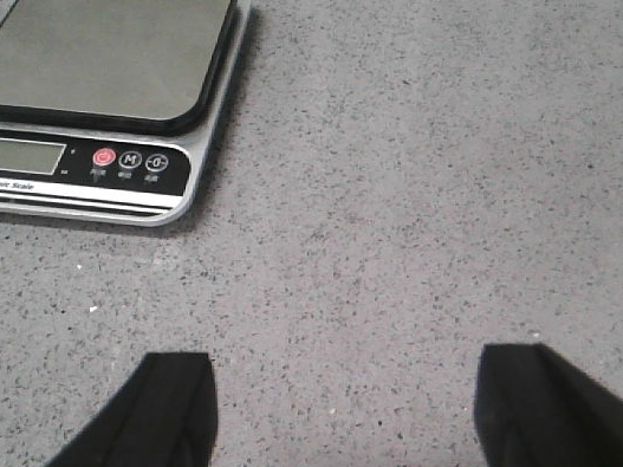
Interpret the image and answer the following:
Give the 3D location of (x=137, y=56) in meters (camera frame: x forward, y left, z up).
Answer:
(0.349, 0.102, 0.104)

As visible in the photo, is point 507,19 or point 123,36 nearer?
point 123,36

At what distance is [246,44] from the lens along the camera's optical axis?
0.409 meters

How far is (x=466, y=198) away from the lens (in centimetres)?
33.3

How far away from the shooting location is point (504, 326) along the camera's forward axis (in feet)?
0.945

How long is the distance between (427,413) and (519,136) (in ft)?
0.612

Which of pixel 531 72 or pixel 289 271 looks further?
pixel 531 72

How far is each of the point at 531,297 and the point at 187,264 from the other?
180 millimetres

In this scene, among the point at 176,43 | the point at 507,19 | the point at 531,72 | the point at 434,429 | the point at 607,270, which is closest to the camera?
the point at 434,429

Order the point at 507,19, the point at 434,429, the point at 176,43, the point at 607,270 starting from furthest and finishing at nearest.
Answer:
1. the point at 507,19
2. the point at 176,43
3. the point at 607,270
4. the point at 434,429

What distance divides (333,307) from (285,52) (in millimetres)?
198

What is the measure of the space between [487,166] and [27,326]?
26.4 cm

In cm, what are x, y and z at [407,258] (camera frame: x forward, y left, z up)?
(31.1, -5.1, -1.3)

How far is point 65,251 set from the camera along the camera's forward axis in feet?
1.040

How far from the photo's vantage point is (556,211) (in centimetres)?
32.7

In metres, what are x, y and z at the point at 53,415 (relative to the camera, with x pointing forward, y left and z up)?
(0.269, 0.116, -0.082)

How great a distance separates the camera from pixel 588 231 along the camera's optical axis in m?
0.319

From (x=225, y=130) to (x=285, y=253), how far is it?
0.322 feet

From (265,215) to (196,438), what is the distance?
239 millimetres

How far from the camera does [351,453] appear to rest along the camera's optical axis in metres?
0.256

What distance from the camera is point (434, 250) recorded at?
0.313 metres

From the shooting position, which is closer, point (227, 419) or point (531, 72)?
point (227, 419)

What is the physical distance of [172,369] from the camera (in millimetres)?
97
